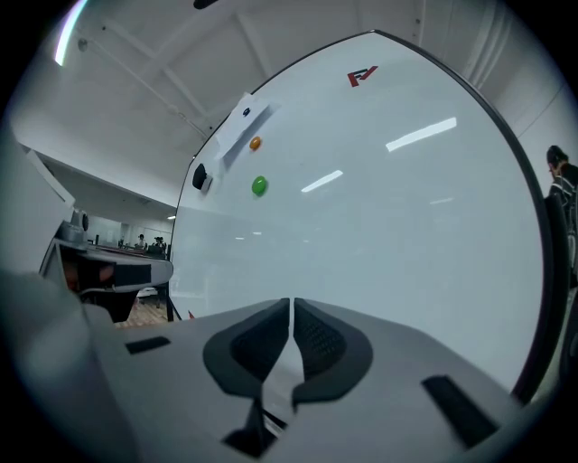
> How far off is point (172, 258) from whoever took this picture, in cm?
61.3 cm
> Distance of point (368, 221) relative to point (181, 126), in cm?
409.4 cm
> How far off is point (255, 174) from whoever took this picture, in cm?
23.4 cm
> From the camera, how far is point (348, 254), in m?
0.119 m
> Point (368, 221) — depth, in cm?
11.4 cm
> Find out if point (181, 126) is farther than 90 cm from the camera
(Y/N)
Y
